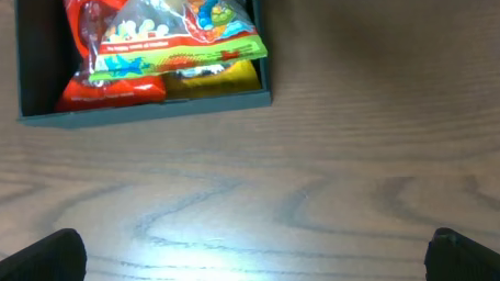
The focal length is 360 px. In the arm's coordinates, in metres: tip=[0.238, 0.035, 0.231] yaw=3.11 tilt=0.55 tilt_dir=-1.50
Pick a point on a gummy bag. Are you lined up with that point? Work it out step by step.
Gummy bag: at (181, 27)
Going straight down, the gripper lands at: (269, 193)
Gap right in the picture ~ -0.061 m
Gap up in the picture ~ 0.123 m
Picture right, in the arm's axes = (cos(yaw), sin(yaw)) = (cos(3.11), sin(3.11)) = (-1.000, 0.032)
Picture up, in the arm's axes = (-sin(yaw), cos(yaw)) = (-0.032, -1.000)
Move = gap right * picture right + gap up * picture up = -0.061 * (-1.000, 0.032) + 0.123 * (-0.032, -1.000) = (0.057, -0.125) m
Target = tip + move = (0.238, 0.035) + (0.057, -0.125) = (0.295, -0.090) m
Length of the move = sqrt(0.057**2 + (-0.125)**2) = 0.137 m
Lined up (within 0.02 m)? 0.137 >= 0.02, so no
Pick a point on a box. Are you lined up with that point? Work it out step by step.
Box: at (47, 53)
Going straight down, the gripper lands at: (269, 193)
Gap right in the picture ~ -0.198 m
Gap up in the picture ~ 0.126 m
Picture right, in the arm's axes = (cos(yaw), sin(yaw)) = (cos(3.11), sin(3.11)) = (-1.000, 0.032)
Picture up, in the arm's axes = (-sin(yaw), cos(yaw)) = (-0.032, -1.000)
Move = gap right * picture right + gap up * picture up = -0.198 * (-1.000, 0.032) + 0.126 * (-0.032, -1.000) = (0.194, -0.132) m
Target = tip + move = (0.238, 0.035) + (0.194, -0.132) = (0.432, -0.097) m
Length of the move = sqrt(0.194**2 + (-0.132)**2) = 0.235 m
Lined up (within 0.02 m)? 0.235 >= 0.02, so no
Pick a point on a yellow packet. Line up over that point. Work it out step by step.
Yellow packet: at (209, 80)
Going straight down, the gripper lands at: (269, 193)
Gap right in the picture ~ -0.050 m
Gap up in the picture ~ 0.099 m
Picture right, in the arm's axes = (cos(yaw), sin(yaw)) = (cos(3.11), sin(3.11)) = (-1.000, 0.032)
Picture up, in the arm's axes = (-sin(yaw), cos(yaw)) = (-0.032, -1.000)
Move = gap right * picture right + gap up * picture up = -0.050 * (-1.000, 0.032) + 0.099 * (-0.032, -1.000) = (0.047, -0.101) m
Target = tip + move = (0.238, 0.035) + (0.047, -0.101) = (0.285, -0.066) m
Length of the move = sqrt(0.047**2 + (-0.101)**2) = 0.111 m
Lined up before the move (within 0.02 m)? 0.111 >= 0.02, so no
